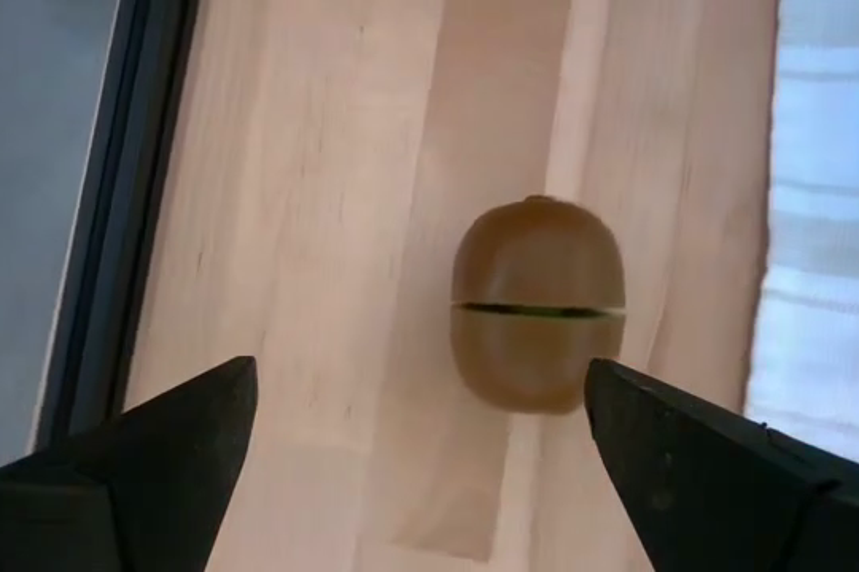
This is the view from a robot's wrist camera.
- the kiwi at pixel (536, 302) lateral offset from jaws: 3.2 cm right
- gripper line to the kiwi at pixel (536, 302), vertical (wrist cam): 0.6 cm up
